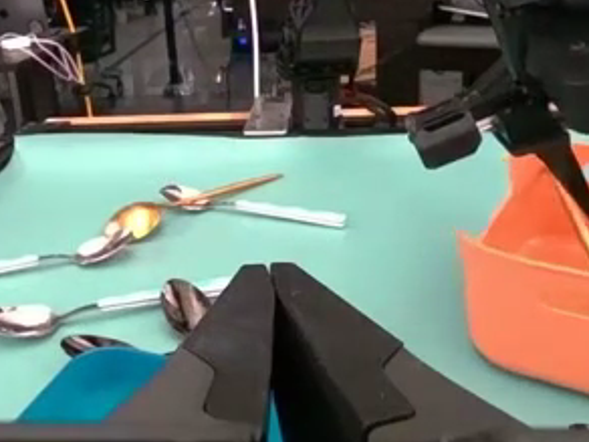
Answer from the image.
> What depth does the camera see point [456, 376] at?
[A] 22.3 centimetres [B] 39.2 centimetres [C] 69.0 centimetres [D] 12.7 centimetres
B
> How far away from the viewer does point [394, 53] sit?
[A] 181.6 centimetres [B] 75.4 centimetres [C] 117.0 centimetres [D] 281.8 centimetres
C
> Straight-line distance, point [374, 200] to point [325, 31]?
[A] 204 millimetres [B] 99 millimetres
A
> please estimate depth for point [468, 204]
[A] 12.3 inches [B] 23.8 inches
B
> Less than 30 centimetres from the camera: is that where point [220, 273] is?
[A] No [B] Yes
A
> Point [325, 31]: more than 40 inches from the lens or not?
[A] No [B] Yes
A
